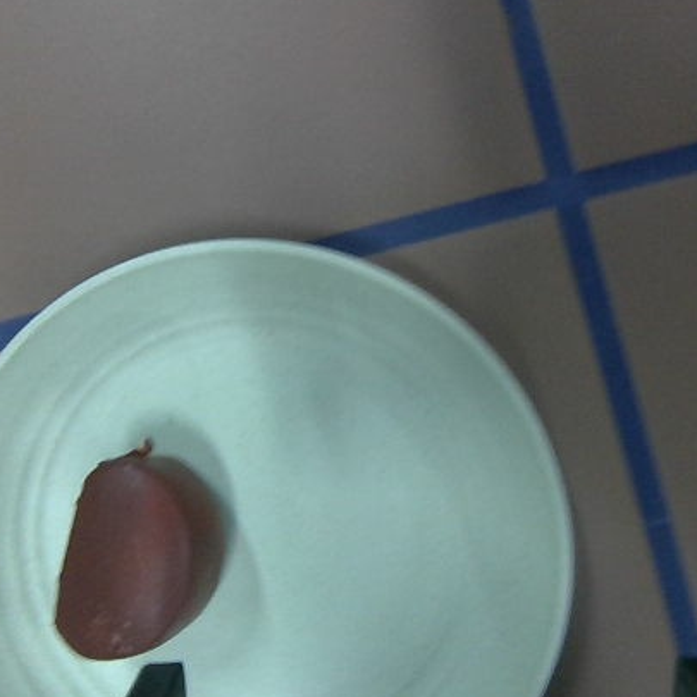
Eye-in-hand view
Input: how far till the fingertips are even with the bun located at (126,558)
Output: 2.9 inches
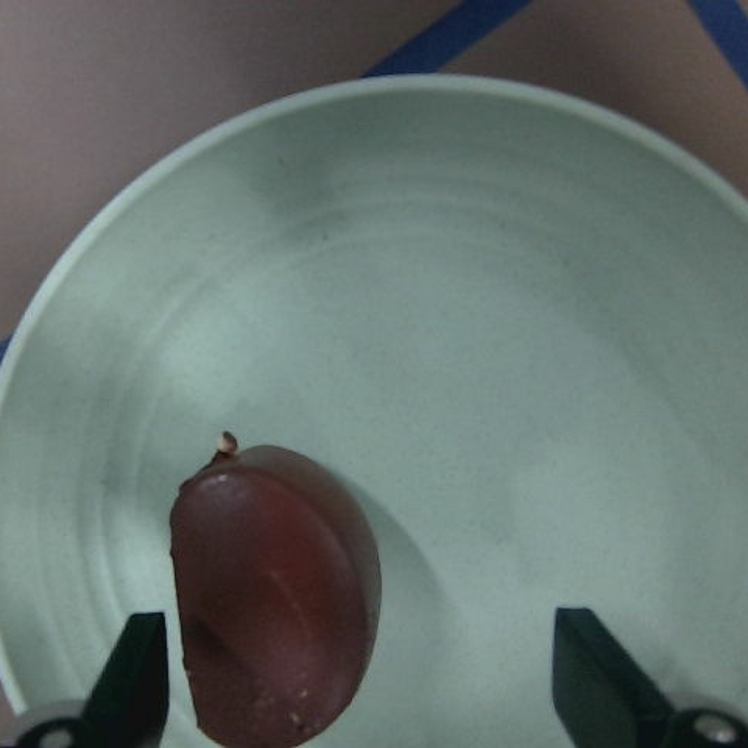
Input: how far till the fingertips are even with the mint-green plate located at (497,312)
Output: 0.9 inches
